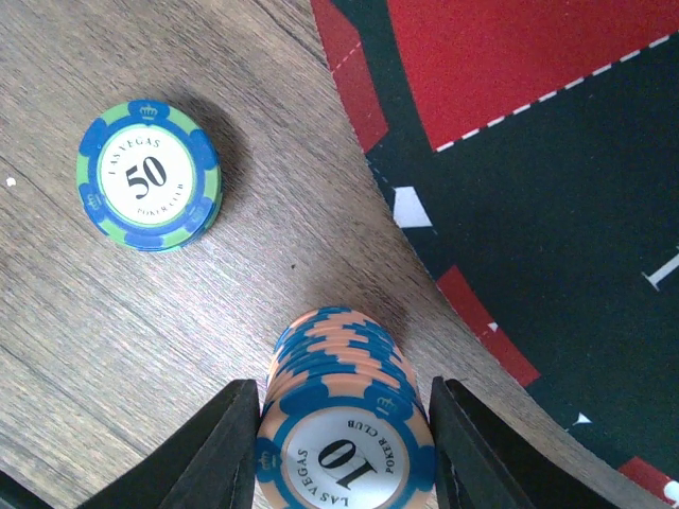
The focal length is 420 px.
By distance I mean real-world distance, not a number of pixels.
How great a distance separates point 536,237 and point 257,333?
0.09 meters

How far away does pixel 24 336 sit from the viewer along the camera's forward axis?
0.14m

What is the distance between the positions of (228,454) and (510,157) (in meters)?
0.10

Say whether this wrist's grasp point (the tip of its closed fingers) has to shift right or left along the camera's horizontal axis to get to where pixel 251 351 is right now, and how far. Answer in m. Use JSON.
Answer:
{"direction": "left", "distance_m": 0.029}

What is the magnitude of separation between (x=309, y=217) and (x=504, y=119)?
62mm

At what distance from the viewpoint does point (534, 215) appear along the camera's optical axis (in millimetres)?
118

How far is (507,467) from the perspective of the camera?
0.06 meters

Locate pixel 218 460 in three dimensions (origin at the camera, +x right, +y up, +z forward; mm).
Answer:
(-19, -33, 65)

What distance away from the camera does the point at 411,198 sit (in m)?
0.12

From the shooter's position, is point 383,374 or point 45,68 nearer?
point 383,374

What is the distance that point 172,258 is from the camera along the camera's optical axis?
129mm

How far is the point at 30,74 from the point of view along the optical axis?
12.2 cm

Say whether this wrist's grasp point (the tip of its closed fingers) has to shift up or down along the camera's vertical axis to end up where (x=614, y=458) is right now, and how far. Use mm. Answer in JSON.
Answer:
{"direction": "down", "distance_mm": 30}

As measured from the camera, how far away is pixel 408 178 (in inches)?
4.65

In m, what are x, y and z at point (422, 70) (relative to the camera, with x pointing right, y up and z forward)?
(0.023, 0.050, 0.113)

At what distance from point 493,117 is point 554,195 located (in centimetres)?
2.8

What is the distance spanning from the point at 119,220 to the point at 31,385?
0.07 metres

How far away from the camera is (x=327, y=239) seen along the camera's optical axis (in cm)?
12.5

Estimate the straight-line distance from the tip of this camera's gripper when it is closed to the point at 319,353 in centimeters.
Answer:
1.3

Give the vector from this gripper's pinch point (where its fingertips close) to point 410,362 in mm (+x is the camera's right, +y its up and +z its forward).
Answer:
(21, 0, 36)

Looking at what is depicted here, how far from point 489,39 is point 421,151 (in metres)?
0.03

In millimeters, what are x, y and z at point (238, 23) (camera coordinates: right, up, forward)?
(-28, 65, 116)

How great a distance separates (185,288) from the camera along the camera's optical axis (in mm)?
131

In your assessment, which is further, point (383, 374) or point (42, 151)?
point (42, 151)
